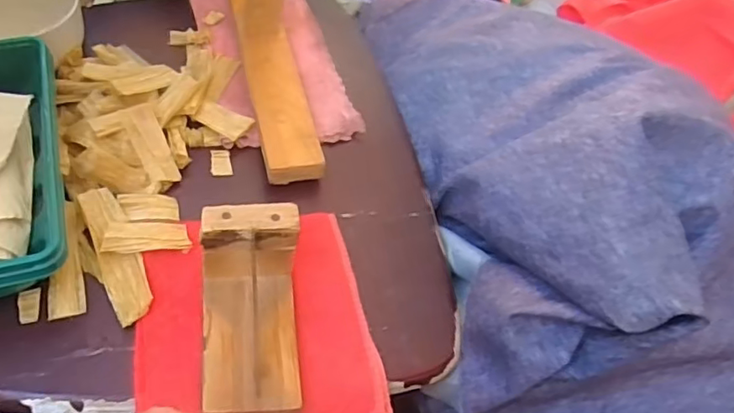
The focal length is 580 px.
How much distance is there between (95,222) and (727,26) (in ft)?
4.576

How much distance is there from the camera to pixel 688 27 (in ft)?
4.428

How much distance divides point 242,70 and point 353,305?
24.4 cm

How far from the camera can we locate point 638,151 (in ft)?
1.253

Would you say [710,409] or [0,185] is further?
[710,409]

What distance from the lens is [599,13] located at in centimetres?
132.9

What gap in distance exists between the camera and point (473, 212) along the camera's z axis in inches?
17.64

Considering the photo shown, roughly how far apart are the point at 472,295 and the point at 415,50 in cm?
27.0

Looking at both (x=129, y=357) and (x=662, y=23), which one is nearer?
(x=129, y=357)

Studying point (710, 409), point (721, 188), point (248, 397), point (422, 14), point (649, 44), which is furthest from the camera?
point (649, 44)

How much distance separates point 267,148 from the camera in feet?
1.501

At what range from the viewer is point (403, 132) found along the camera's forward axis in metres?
0.532

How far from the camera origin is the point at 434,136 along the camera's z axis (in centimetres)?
52.4

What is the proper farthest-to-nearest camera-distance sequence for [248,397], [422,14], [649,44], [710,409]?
[649,44], [422,14], [710,409], [248,397]

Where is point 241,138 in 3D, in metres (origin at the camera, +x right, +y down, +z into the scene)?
(-0.107, -0.057, 0.476)

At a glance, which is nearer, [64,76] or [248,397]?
[248,397]

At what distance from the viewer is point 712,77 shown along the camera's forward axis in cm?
135.9

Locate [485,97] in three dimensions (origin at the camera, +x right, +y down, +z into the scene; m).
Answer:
(0.102, -0.097, 0.531)

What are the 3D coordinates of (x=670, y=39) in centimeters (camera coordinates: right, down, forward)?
(63.7, -36.1, 134.3)

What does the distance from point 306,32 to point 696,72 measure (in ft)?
3.608

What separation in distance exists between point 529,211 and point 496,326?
78 millimetres

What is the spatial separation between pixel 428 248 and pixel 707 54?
3.838 ft

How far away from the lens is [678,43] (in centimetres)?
136.6
